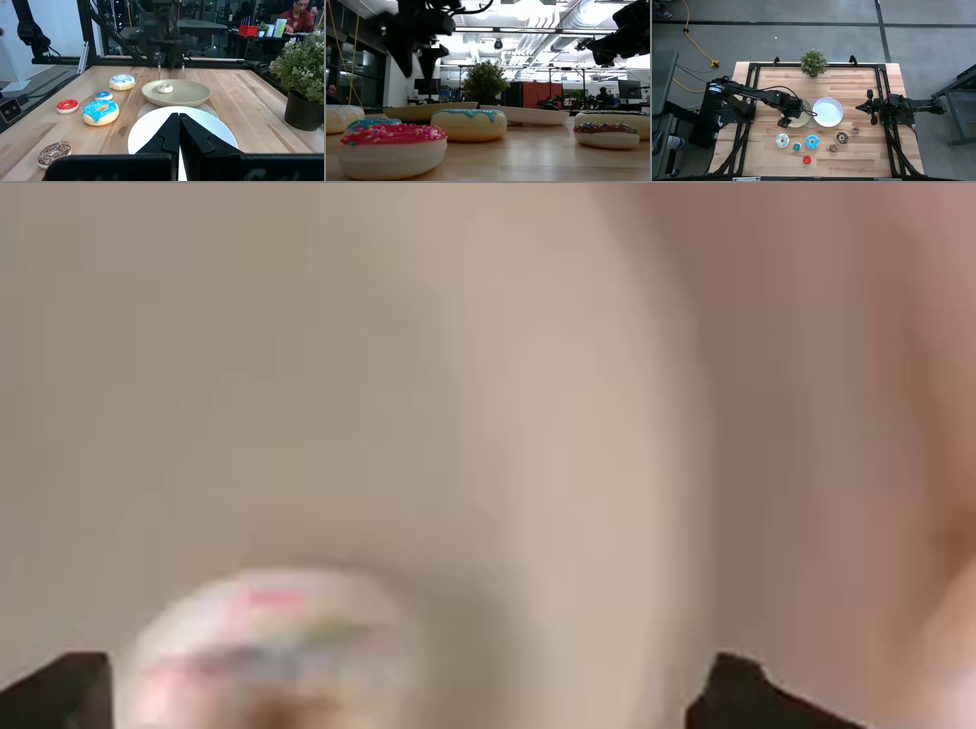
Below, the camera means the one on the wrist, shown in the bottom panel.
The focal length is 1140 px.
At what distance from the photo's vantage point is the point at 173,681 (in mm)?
174

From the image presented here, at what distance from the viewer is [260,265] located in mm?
169

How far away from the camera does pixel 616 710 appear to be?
0.179 meters

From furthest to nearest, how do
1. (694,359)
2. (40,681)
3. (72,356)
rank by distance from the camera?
(694,359) > (72,356) > (40,681)

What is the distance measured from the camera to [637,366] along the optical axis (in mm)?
173

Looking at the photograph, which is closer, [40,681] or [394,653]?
[40,681]

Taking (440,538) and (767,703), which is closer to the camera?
(767,703)

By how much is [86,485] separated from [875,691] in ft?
0.469

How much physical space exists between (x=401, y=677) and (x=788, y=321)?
0.299ft

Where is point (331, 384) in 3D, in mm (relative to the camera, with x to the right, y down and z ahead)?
(-25, -11, 180)

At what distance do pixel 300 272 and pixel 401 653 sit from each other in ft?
0.199

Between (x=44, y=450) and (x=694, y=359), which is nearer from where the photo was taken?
(x=44, y=450)

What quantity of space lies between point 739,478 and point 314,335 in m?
0.079

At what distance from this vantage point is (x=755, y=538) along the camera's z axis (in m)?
0.207

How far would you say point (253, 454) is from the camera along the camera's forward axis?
0.594 feet

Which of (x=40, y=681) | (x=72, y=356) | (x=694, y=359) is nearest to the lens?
(x=40, y=681)

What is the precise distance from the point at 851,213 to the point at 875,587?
0.214 feet

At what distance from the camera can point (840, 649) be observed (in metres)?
0.211

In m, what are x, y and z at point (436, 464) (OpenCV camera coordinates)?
(-0.009, 0.002, 0.182)

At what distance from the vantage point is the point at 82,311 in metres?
0.171

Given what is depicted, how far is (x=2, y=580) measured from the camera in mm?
176

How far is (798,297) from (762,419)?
0.022 metres

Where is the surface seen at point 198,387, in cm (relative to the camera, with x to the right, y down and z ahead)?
(-4.6, -1.1, 17.7)
